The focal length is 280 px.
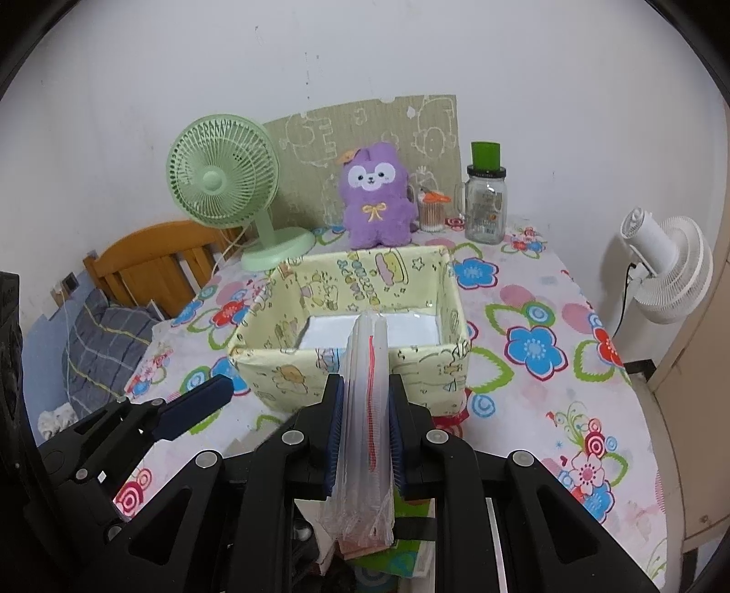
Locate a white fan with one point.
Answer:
(662, 269)

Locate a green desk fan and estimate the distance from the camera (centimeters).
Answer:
(228,182), 38.6 centimeters

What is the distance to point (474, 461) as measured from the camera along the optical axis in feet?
0.21

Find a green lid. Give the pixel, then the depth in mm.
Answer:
[486,157], 388 mm

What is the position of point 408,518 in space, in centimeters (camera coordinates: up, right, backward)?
(-14.1, 3.1, -15.4)

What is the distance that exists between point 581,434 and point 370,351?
24.1 cm

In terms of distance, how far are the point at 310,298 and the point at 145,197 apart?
2.507ft

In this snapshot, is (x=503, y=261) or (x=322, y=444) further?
(x=503, y=261)

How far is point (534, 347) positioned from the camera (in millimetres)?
285

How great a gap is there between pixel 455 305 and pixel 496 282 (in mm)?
215

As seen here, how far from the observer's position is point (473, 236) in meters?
0.48

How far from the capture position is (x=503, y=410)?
237 mm

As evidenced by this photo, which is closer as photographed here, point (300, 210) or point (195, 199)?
point (195, 199)

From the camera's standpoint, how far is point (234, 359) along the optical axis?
214 mm

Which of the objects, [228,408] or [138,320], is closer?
[228,408]

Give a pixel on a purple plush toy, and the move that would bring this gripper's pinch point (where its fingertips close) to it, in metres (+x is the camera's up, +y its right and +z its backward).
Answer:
(377,200), offset (0.241, 0.025, -0.357)

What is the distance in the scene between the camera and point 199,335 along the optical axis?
0.41m

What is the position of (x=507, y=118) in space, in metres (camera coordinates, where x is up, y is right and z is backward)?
(0.411, 0.304, -0.429)

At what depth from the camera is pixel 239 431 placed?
10.49 inches

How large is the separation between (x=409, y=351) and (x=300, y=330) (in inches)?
7.64

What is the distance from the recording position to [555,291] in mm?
350

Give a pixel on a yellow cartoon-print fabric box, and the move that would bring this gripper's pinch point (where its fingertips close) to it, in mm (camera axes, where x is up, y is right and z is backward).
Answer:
(283,370), offset (-9, -63, -83)
